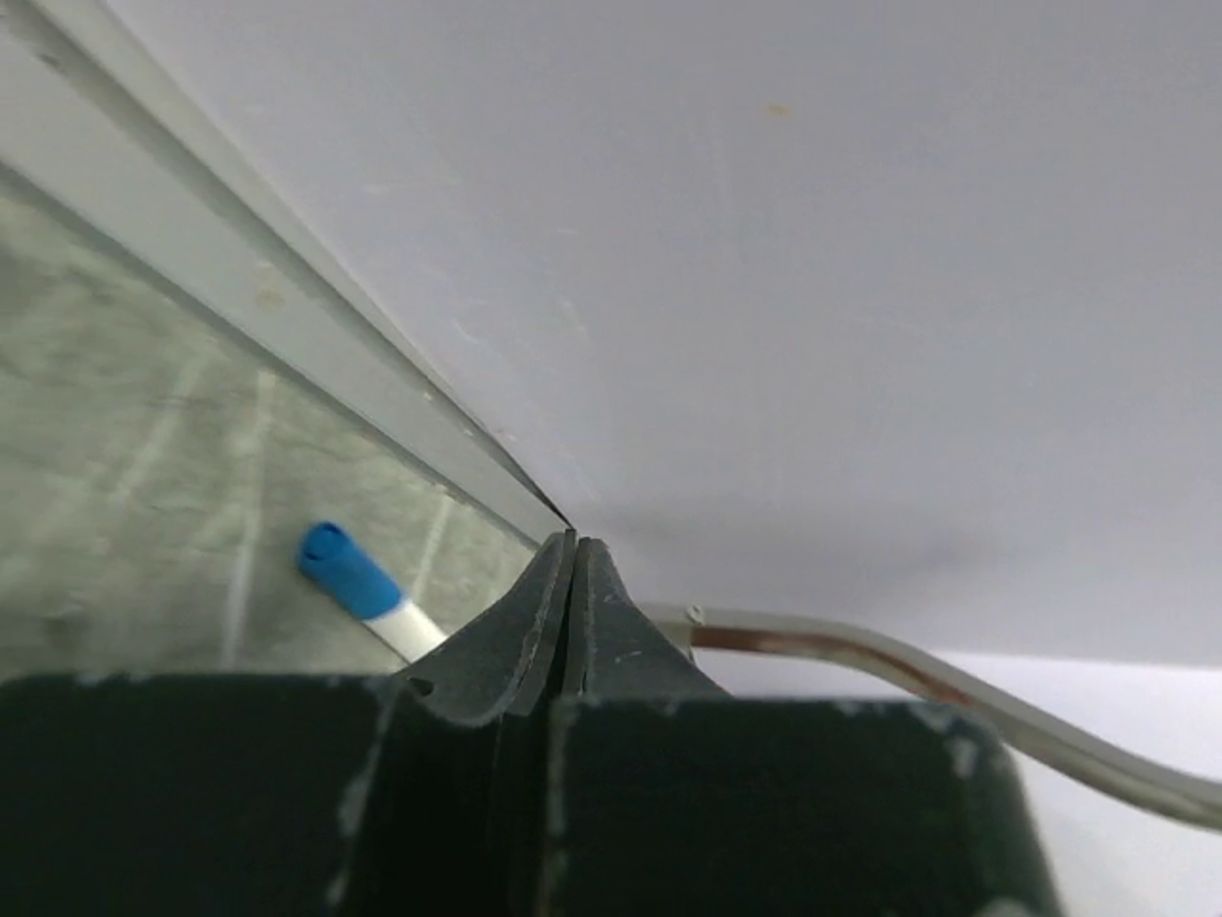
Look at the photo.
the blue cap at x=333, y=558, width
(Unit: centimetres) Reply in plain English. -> About 1.2 centimetres, judging by the image.
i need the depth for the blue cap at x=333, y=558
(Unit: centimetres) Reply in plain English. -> Estimated at 17.1 centimetres.
